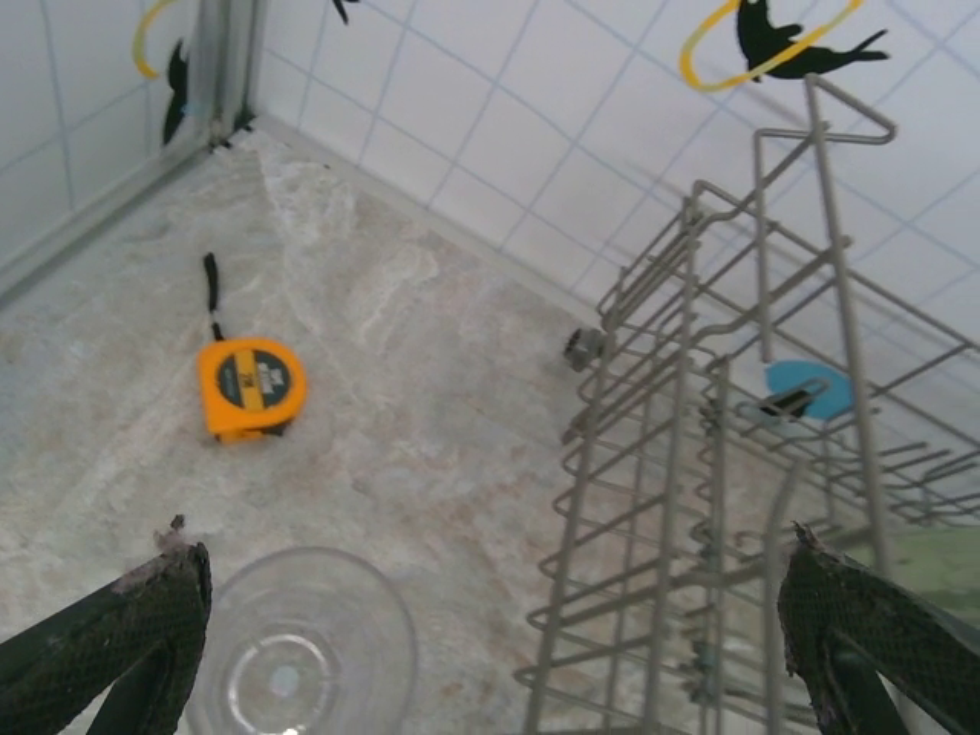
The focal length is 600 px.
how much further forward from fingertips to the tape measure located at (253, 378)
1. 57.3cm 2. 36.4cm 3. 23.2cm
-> 3
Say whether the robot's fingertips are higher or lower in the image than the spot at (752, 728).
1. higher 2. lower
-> 1
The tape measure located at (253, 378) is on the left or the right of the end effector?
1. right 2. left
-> 2
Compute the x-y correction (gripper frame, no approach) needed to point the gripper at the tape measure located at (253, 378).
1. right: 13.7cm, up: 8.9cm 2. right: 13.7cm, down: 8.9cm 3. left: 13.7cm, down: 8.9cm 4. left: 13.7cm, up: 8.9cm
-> 3
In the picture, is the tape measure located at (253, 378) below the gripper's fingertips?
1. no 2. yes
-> 1
